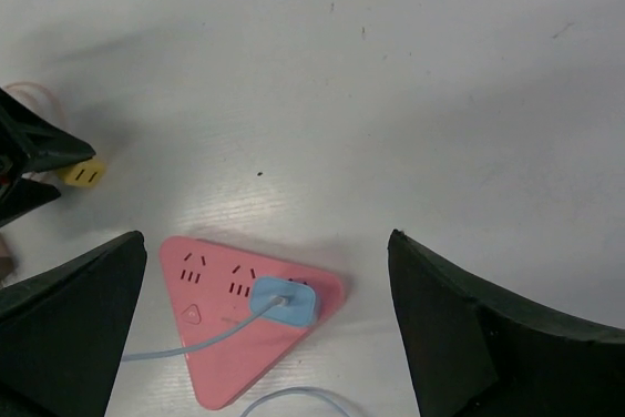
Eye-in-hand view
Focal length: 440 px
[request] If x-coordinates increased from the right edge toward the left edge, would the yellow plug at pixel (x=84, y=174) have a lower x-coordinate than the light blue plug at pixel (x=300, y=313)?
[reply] no
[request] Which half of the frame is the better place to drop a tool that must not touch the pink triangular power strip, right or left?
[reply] right
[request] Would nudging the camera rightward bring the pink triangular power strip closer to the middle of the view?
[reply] no
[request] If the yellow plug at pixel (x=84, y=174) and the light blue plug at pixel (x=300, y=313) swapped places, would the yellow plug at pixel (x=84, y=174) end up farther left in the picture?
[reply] no
